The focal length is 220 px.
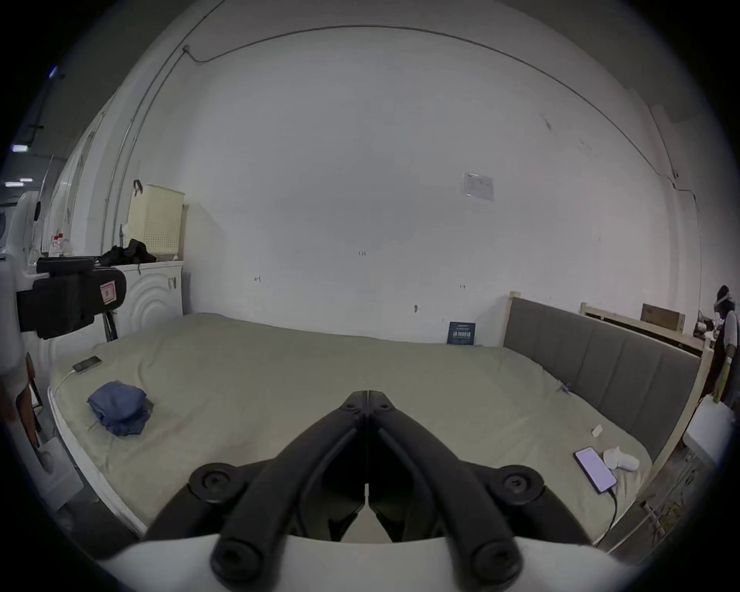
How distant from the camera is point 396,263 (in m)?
1.22

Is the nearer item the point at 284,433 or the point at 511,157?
the point at 284,433

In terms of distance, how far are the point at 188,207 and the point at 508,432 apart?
7.115ft

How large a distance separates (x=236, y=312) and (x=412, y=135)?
5.257 ft

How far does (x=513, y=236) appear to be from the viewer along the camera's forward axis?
3.875 feet

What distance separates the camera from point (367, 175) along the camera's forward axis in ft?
3.79

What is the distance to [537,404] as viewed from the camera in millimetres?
528

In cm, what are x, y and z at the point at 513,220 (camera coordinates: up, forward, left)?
(49.2, 116.7, -92.7)

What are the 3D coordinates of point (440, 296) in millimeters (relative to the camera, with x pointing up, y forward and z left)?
(1, 1242, -413)

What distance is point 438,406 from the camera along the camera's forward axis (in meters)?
0.59

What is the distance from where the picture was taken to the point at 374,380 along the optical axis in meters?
0.73

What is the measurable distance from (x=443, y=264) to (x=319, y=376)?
910mm

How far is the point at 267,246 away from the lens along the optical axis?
122.2 centimetres

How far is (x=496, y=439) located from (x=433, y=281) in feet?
3.05

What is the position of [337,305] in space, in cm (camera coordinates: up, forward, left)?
(-5.0, 125.8, 18.8)

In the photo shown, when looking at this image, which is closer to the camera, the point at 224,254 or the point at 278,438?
the point at 278,438

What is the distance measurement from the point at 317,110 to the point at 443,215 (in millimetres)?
1091

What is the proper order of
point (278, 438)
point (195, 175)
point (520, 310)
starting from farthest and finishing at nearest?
point (195, 175) → point (520, 310) → point (278, 438)

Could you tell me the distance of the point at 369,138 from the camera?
1.12m

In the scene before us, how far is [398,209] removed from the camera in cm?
118.1

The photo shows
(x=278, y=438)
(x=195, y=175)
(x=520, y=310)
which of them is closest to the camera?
(x=278, y=438)

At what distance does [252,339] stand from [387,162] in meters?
1.22

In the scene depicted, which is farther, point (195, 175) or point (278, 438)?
point (195, 175)
